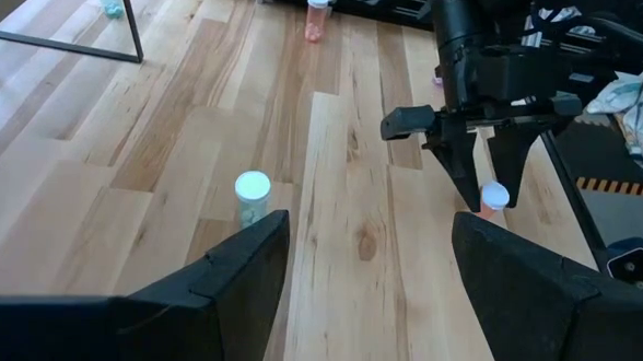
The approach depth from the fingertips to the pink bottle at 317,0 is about 41.4 centimetres.
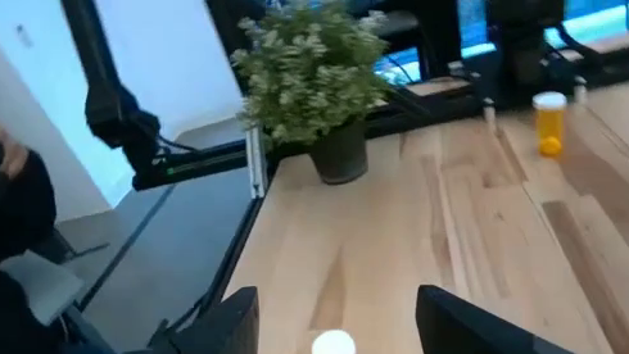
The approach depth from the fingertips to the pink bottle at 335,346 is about 11.8 centimetres.
